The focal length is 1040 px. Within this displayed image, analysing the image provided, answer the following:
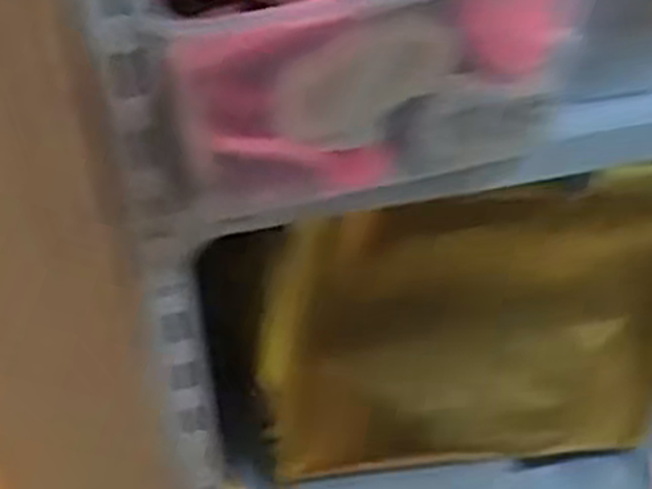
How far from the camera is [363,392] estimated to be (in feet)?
3.197

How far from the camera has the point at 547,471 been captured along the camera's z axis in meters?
1.023

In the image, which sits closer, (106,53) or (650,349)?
(106,53)

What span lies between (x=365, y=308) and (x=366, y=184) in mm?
298

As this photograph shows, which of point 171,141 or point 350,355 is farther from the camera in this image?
point 350,355

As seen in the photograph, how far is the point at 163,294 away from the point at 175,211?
7.2 centimetres

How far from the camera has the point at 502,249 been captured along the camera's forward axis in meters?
0.887

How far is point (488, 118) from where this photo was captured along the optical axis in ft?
2.006

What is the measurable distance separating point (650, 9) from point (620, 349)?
1.294ft

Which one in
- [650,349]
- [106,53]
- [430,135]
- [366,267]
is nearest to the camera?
[106,53]

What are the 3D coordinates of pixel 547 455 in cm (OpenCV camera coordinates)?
(21.2, 20.3, 102.7)

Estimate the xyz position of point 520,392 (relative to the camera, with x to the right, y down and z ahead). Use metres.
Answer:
(0.180, 0.139, 0.994)

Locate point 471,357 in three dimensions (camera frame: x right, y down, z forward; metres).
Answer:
(0.131, 0.103, 0.965)

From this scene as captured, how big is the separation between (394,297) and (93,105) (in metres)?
0.398

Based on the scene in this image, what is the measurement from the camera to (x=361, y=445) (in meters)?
1.008

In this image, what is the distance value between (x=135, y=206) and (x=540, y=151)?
0.251 metres

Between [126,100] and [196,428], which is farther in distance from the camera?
[196,428]

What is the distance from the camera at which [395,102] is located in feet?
1.925

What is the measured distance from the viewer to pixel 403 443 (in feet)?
3.322

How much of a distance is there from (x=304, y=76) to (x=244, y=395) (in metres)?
0.452

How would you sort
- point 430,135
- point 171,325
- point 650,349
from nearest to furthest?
point 430,135, point 171,325, point 650,349

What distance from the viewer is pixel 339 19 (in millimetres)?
551

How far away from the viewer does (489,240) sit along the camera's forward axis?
877 mm
